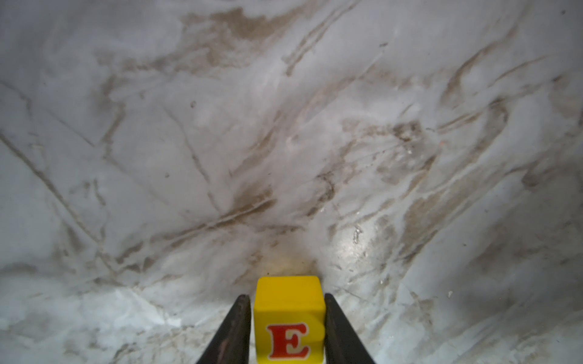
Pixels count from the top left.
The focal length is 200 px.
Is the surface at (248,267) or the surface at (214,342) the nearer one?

The surface at (214,342).

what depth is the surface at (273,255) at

~9.4 cm.

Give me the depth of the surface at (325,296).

~9.3 cm.

